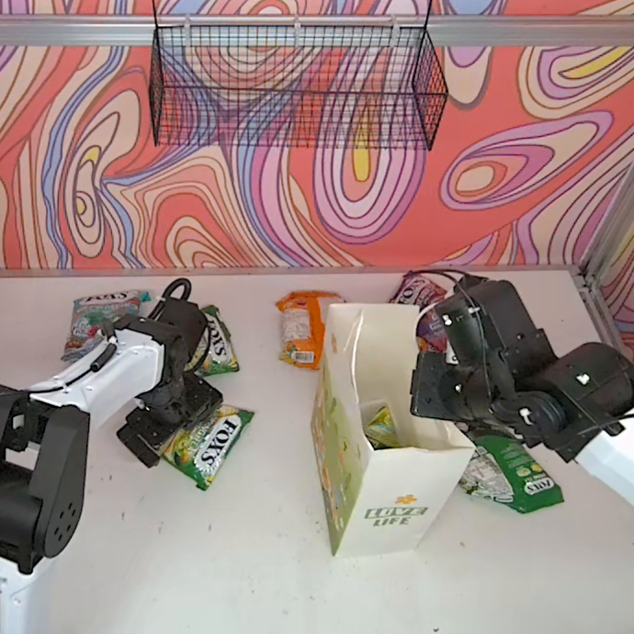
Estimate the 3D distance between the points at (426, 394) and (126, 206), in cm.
69.8
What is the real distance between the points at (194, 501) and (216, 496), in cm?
3.2
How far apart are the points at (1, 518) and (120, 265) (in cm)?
77.8
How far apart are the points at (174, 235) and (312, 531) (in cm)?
58.3
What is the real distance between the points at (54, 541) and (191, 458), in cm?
41.2
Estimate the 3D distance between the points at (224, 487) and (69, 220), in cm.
55.6
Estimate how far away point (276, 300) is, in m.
1.178
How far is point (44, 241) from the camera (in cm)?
122.6
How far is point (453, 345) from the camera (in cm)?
59.0
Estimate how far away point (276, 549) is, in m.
0.910
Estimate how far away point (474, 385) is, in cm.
60.5
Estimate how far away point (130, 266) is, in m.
1.267
